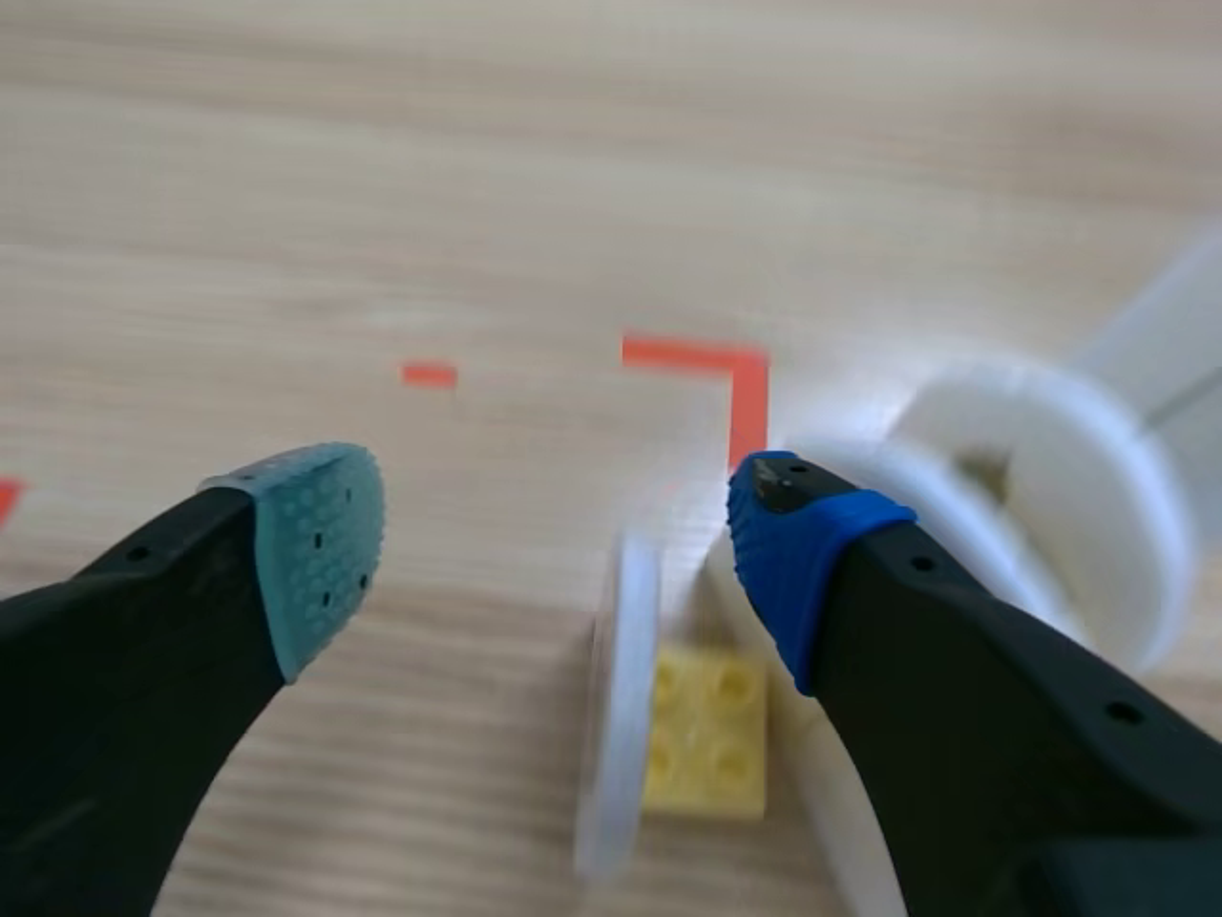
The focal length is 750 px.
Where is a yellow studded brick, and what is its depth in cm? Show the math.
Pixel: (711, 728)
Opposite edges: (702, 818), (715, 647)
Size in pixels = √((715 - 702)² + (818 - 647)²) = 171 px
Actual size ≈ 3.8 cm
Distance = focal length · actual size / size in pixels = 750 · 3.8 / 171 = 16.7 cm
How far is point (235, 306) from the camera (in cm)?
21.8
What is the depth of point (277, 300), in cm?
21.9
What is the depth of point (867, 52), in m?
0.28
